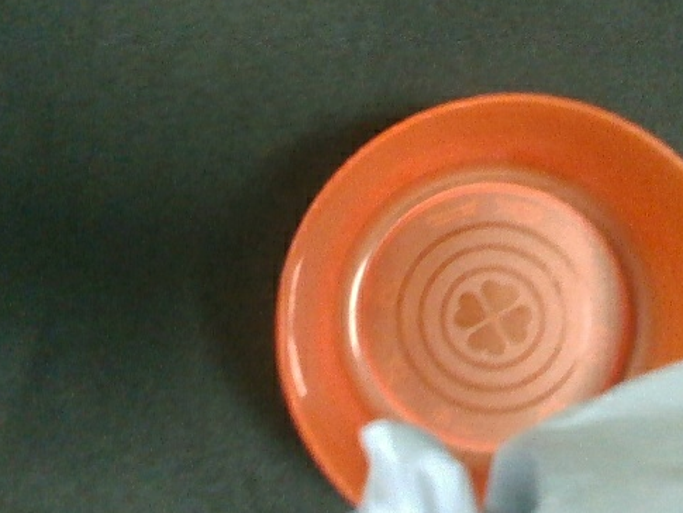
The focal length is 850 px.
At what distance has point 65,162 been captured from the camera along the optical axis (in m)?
0.27

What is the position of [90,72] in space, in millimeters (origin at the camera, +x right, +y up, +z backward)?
(-76, 56, -266)

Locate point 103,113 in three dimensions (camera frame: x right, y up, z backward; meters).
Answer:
(-0.072, 0.044, -0.266)

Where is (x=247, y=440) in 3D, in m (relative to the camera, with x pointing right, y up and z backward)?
(-0.029, -0.056, -0.265)

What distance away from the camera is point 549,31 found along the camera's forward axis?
0.26 meters

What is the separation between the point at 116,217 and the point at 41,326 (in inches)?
1.59

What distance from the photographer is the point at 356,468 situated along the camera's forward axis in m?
0.23

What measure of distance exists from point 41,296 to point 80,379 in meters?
0.03

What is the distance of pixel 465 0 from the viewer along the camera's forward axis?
0.26 m

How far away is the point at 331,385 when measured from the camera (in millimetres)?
245

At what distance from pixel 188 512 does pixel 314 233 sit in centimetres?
10.3

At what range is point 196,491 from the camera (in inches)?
10.46

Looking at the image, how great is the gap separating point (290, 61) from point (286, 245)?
56mm

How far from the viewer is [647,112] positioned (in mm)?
256

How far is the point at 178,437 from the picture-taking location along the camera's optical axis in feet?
0.87

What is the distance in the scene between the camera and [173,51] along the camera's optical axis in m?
0.26

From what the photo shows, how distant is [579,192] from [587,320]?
0.128 ft

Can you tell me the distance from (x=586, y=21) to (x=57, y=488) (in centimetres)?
21.4
